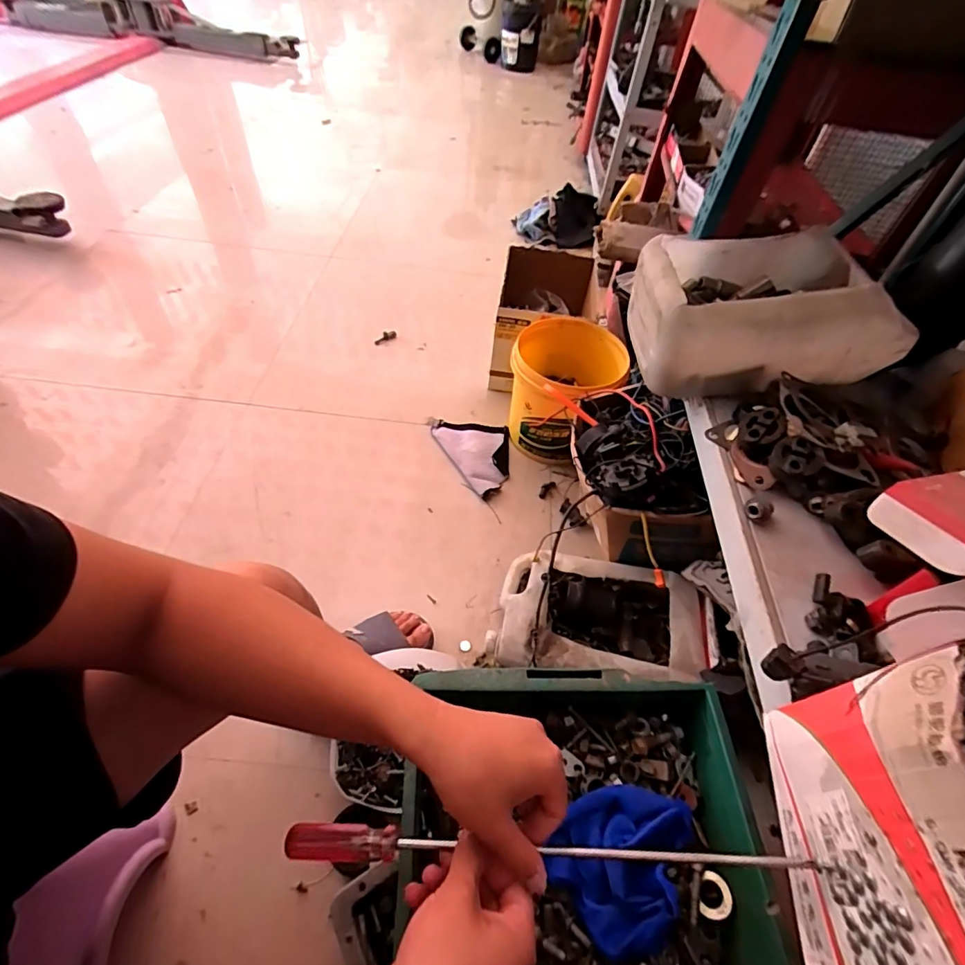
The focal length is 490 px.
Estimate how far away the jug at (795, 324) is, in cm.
71.3
